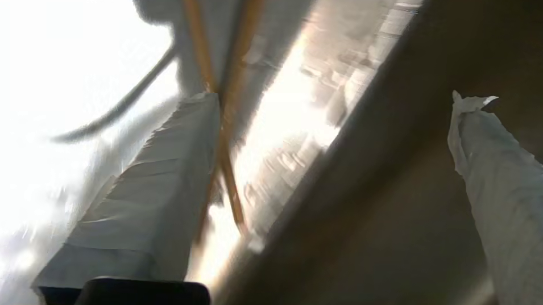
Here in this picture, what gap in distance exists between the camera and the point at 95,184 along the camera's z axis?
0.241 m

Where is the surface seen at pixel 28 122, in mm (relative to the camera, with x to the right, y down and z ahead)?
(-135, -17, 214)

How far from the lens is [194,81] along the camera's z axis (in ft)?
0.753

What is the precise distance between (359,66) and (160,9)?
131mm

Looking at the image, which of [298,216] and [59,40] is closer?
[59,40]

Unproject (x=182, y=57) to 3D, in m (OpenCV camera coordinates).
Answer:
(-0.053, -0.057, 0.221)

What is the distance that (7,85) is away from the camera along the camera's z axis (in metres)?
0.203

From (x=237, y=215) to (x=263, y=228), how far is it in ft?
0.080

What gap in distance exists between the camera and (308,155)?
0.269 meters

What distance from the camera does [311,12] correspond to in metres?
0.226

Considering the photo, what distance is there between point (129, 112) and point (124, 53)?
0.036 m

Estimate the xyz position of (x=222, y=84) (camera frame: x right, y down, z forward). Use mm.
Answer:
(-31, -43, 234)

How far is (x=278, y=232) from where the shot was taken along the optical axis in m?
0.286

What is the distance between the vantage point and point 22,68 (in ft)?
0.660

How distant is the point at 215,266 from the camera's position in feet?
0.975

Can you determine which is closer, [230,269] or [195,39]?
[195,39]

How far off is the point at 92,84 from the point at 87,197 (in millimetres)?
75

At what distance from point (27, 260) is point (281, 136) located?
181mm

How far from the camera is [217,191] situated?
268 millimetres

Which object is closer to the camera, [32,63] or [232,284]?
[32,63]

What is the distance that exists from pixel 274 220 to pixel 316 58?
0.129 metres
